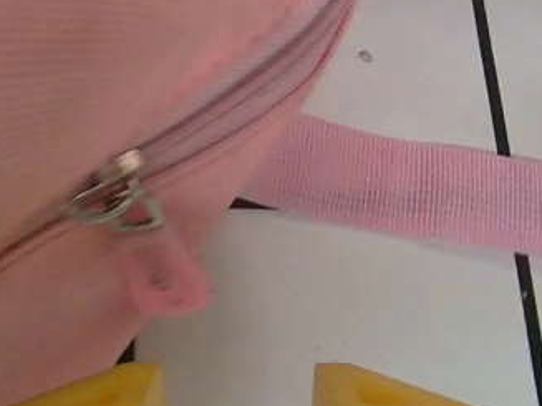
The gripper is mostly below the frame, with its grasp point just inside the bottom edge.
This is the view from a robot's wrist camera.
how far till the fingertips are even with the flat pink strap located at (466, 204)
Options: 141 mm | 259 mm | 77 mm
77 mm
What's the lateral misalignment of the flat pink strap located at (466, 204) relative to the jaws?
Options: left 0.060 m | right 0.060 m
right 0.060 m
